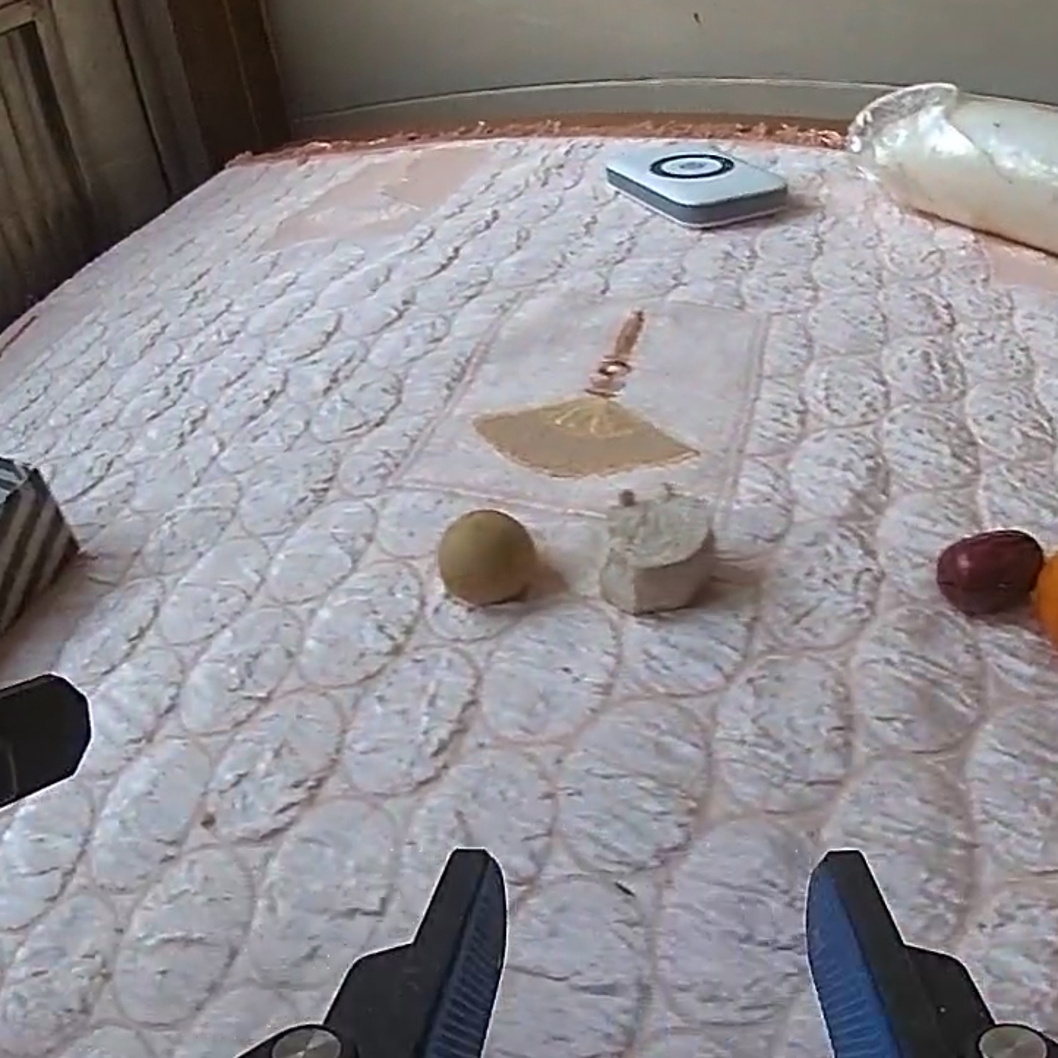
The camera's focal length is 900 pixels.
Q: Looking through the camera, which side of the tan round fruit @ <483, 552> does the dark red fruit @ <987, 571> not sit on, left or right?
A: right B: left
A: B
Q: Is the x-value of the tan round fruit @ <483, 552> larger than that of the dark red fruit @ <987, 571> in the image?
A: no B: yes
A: A
